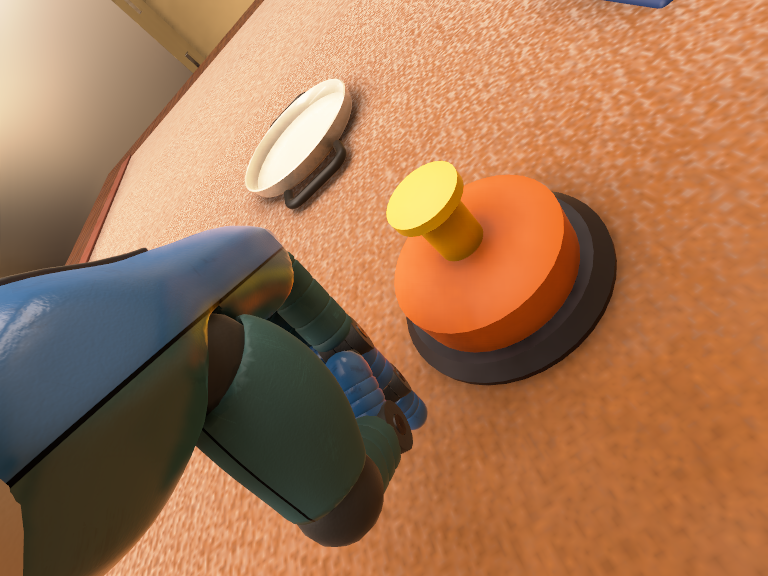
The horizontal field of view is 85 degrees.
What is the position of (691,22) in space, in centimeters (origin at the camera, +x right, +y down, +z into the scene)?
(16.1, -13.9, 21.9)

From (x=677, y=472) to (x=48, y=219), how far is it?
3217mm

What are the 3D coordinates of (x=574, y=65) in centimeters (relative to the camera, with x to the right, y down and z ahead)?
(11.8, -13.8, 25.9)

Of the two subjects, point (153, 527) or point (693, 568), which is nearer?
point (693, 568)

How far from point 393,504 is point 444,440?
3.7 centimetres

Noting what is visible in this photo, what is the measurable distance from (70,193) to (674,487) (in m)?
3.094

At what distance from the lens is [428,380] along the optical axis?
0.212 metres

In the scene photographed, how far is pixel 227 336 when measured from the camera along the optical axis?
0.270ft

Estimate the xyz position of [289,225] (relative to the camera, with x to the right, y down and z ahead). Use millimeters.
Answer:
(-90, -60, 400)

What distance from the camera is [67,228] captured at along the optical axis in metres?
2.581

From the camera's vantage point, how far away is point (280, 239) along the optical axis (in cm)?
39.8

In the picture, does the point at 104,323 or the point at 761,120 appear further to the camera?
the point at 761,120

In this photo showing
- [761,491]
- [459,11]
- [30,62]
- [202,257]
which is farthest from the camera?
[30,62]

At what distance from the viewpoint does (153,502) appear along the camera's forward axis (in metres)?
0.063

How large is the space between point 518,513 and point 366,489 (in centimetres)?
9.0

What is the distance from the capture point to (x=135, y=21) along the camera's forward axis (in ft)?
6.819

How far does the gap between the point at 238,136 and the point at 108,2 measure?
204.3cm

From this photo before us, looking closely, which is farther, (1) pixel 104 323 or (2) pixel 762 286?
(2) pixel 762 286

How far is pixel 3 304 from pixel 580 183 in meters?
0.224

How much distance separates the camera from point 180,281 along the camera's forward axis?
80 mm

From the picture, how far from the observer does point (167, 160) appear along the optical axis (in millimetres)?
976

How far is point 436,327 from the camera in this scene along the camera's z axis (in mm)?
183

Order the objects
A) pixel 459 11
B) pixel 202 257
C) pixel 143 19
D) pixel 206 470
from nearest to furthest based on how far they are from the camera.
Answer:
pixel 202 257, pixel 206 470, pixel 459 11, pixel 143 19
